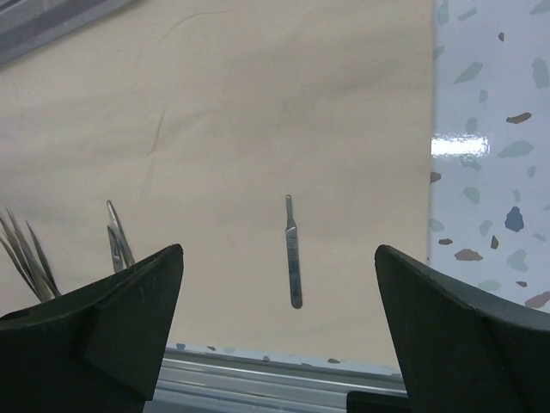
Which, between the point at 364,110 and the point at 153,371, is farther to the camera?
the point at 364,110

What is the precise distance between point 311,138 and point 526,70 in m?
0.145

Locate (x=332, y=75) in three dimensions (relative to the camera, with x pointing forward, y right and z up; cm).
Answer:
(23.8, 3.5, 9.6)

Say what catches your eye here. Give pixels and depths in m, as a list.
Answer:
- scalpel handle (295, 258): 0.317 m

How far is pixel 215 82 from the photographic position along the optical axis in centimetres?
25.9

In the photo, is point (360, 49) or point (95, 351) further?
point (360, 49)

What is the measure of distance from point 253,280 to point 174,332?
14.5cm

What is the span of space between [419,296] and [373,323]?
24.9 cm

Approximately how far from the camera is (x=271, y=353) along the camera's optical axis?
388 mm

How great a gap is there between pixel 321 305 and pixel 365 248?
81 mm

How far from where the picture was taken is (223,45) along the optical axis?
0.245m

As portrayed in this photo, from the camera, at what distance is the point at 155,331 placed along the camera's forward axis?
11.6cm

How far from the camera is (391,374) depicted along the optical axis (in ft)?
1.181

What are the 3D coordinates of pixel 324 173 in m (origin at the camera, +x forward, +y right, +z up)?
(0.273, 0.034, 0.031)

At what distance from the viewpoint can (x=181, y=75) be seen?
0.262m

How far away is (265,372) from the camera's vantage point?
0.406m

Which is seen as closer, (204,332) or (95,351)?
(95,351)

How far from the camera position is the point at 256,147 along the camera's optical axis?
10.86 inches
